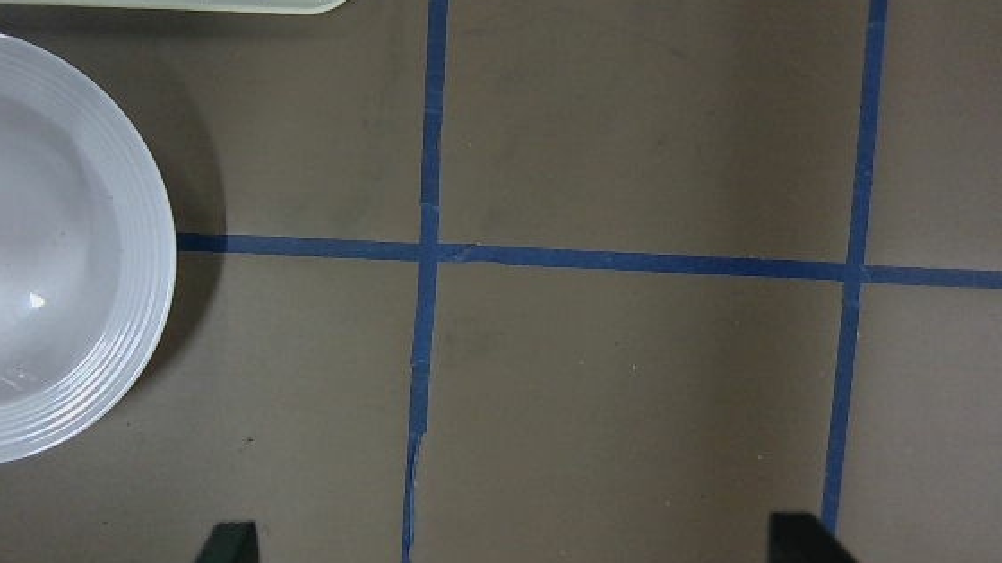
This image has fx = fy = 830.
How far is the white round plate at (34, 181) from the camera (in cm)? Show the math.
Actual size ≈ 21.7 cm
Edges: (22, 42), (22, 456)
Size in pixels = 456 - 42 = 414 px
Distance from the camera = focal length * actual size / size in pixels = 830 * 21.7 / 414 = 43.5 cm
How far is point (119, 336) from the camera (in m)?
0.441
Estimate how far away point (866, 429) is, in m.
0.474
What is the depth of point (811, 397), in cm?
47.2
